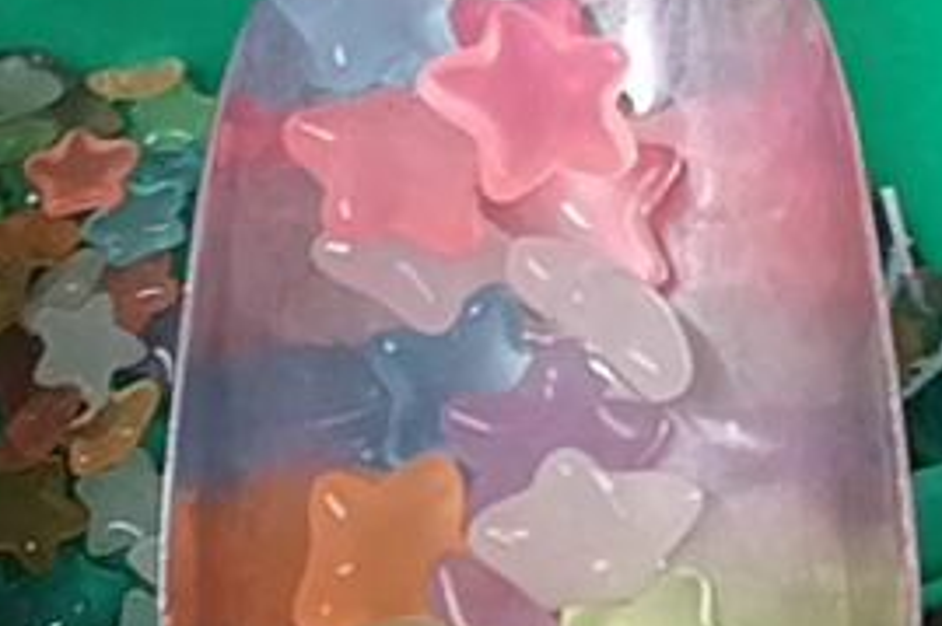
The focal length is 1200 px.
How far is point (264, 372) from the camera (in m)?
0.094
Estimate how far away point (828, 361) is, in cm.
9.6
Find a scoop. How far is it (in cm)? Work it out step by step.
Position in the image: (544, 603)
Opposite edges: (166, 563), (915, 563)
Size in the image = 915 − 166 = 749 px
Physical size ≈ 5.8 cm
Distance = focal length × physical size ÷ size in the image = 1200 × 5.8 ÷ 749 = 9.3 cm
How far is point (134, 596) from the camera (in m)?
0.200
